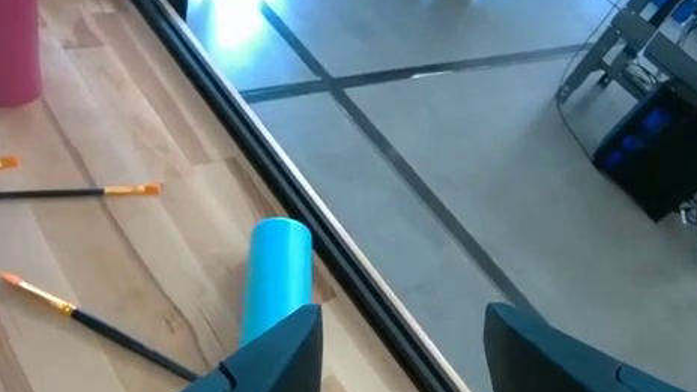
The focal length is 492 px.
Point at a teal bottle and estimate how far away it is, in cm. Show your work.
Location: (278, 272)
Edges: (244, 279), (314, 285)
Apparent size = √((314 - 244)² + (285 - 279)²) = 70 px
Physical size ≈ 5.2 cm
Distance from the camera = focal length × physical size / apparent size = 492 × 5.2 / 70 = 36.5 cm
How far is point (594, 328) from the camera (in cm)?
176.7
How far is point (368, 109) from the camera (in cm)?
205.2
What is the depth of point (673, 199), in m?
2.253
